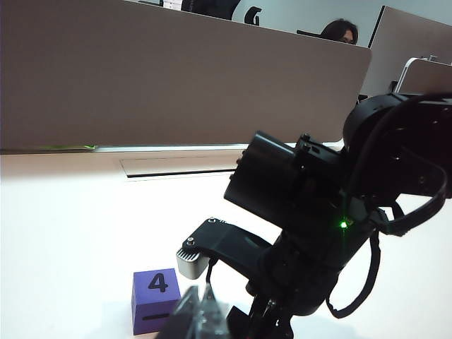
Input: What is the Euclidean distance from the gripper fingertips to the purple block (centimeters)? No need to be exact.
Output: 31
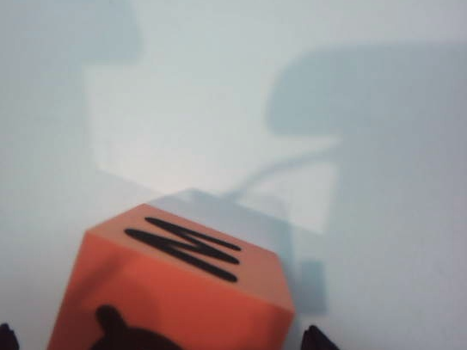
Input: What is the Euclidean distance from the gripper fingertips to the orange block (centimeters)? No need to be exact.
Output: 1
